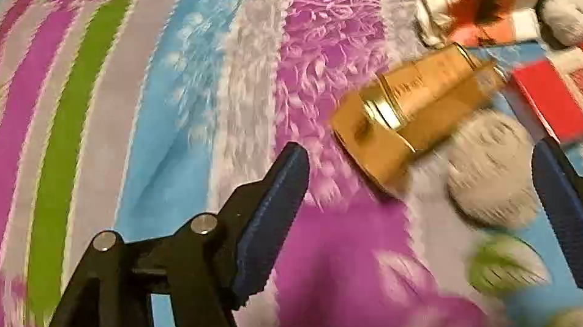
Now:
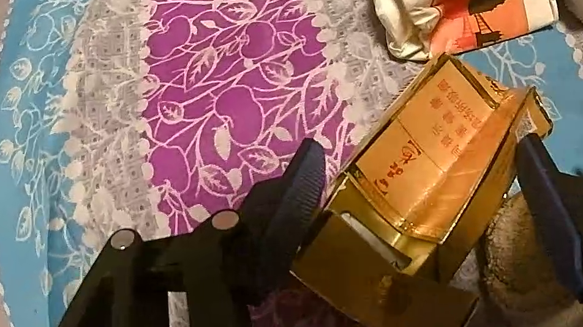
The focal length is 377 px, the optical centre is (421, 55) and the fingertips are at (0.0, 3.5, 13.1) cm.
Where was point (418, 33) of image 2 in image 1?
[440, 32]
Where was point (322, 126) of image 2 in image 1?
[376, 69]
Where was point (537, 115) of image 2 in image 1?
[497, 77]
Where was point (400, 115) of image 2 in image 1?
[416, 64]
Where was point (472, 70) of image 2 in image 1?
[465, 52]
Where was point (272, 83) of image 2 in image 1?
[353, 45]
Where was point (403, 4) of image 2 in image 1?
[430, 13]
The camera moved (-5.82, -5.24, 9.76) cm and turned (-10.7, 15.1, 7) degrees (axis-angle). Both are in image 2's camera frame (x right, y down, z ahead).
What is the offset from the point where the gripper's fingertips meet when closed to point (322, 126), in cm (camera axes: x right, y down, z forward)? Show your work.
In image 1: (376, 69)
Lens distortion: small
Corrected for the turn = (376, 69) rotated by (10.7, -15.1, -7) degrees = (266, 9)
Disparity in y = 9 - 126 = -117 px
Pixels from centre = 9 - 55 = -46 px
Depth = (focal length · move down - pixels from centre · move ahead) / disparity = (377 · (-5.24) - (-46) · 9.76) / (-117) = (-1975.48 - (-448.96)) / (-117) = -1526.52 / (-117) = 13.0 cm
Right of the camera ≈ -3.6 cm
Down from the camera ≈ 2.6 cm
Offset = (right, down, depth) - fingertips = (-3.6, 2.6, 13.0) - (0.0, 3.5, 13.1) = (-3.6, -0.9, -0.1) cm
If I closed now, would that point be between the fingertips? maybe
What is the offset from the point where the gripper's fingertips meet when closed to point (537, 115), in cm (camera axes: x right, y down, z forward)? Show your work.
In image 1: (497, 77)
Lens distortion: small
Corrected for the turn = (497, 77) rotated by (10.7, -15.1, -7) degrees = (395, 3)
Disparity in x = 395 - 537 = -142 px
Pixels from centre = 395 - 421 = -26 px
Depth = (focal length · move right - pixels from centre · move ahead) / disparity = (377 · (-5.82) - (-26) · 9.76) / (-142) = (-2194.14 - (-253.76)) / (-142) = -1940.38 / (-142) = 13.7 cm
Right of the camera ≈ 4.4 cm
Down from the camera ≈ 2.3 cm
Offset = (right, down, depth) - fingertips = (4.4, 2.3, 13.7) - (0.0, 3.5, 13.1) = (4.4, -1.2, 0.6) cm
If I closed now, would that point be between the fingertips? maybe
